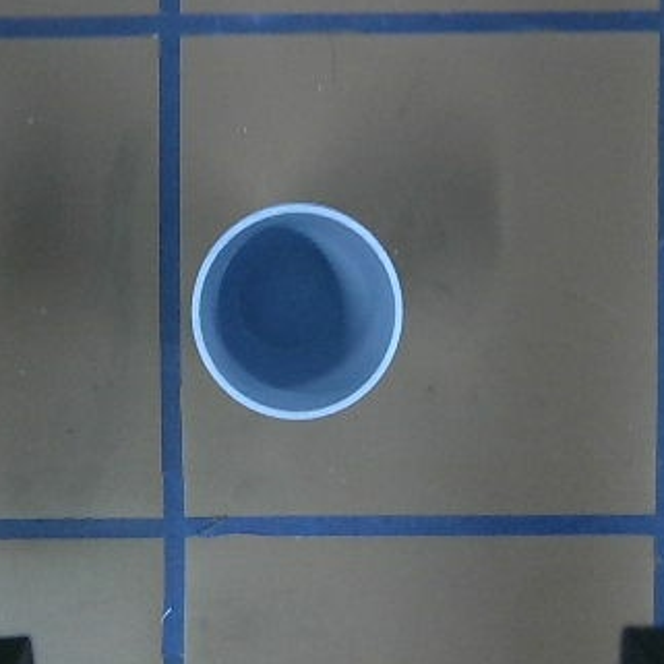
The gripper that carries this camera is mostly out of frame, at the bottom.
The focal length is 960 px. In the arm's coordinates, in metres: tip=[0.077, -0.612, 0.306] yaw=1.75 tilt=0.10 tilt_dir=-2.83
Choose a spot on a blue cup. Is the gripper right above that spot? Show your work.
Blue cup: pixel (298, 294)
Spot straight below the gripper: (287, 432)
Offset right in the picture ≈ 0.007 m
Offset up in the picture ≈ 0.066 m
Picture right, in the arm's axes = (cos(yaw), sin(yaw)) = (cos(1.75), sin(1.75)) = (-0.178, 0.984)
Picture up, in the arm's axes = (-sin(yaw), cos(yaw)) = (-0.984, -0.178)
Move = offset right × picture right + offset up × picture up = 0.007 × (-0.178, 0.984) + 0.066 × (-0.984, -0.178) = (-0.066, -0.005) m
Target = tip + move = (0.077, -0.612) + (-0.066, -0.005) = (0.011, -0.617) m
Distance to move = √((-0.066)² + (-0.005)²) = 0.066 m
Lined up (within 0.02 m)? 0.066 ≥ 0.02, so no
